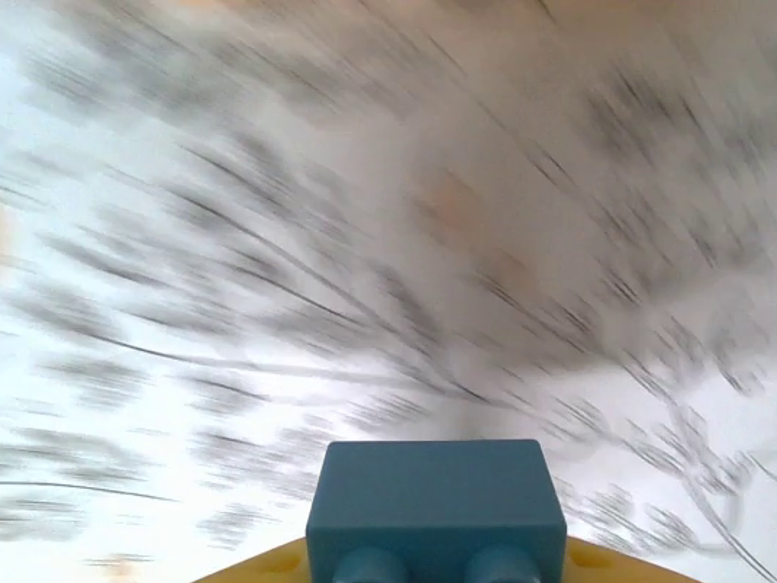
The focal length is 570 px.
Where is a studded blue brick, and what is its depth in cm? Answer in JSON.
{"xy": [437, 540], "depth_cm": 7.1}
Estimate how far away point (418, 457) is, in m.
0.085
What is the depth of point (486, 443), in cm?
8.9
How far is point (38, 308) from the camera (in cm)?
13.4
